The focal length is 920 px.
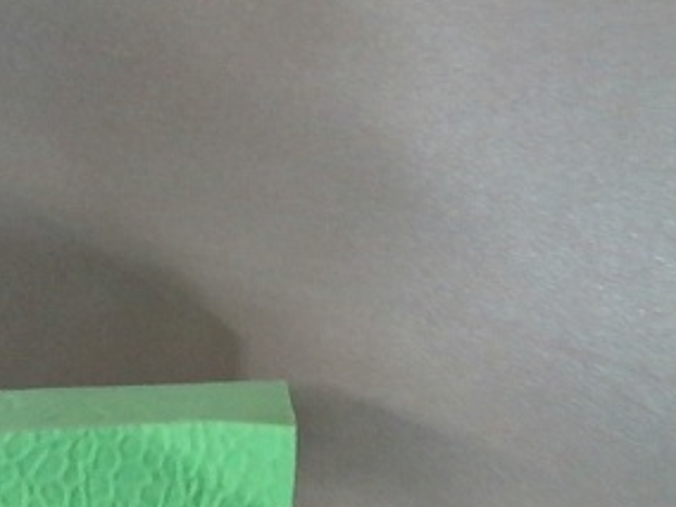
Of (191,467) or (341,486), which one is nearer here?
(191,467)

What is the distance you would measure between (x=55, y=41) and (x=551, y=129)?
0.366ft

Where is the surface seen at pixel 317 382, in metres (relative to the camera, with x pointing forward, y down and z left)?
(0.216, 0.030, 0.005)

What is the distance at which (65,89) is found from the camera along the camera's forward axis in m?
0.203

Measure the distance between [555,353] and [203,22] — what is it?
108mm

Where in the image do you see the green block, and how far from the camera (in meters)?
(110, 465), 0.130 meters

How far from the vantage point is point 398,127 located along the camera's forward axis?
0.681 ft

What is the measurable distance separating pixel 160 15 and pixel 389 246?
0.239ft

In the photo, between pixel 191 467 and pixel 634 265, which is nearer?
pixel 191 467

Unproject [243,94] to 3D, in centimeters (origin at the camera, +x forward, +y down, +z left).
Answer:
(20.5, -3.6, 2.1)

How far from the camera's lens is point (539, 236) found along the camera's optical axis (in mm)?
213

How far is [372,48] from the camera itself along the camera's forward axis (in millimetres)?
205

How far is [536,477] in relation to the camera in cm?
22.2

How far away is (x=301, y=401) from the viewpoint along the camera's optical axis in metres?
0.217

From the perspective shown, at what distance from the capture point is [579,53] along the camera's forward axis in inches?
8.14

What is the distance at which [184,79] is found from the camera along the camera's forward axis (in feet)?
0.669

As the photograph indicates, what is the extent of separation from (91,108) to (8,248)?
39mm
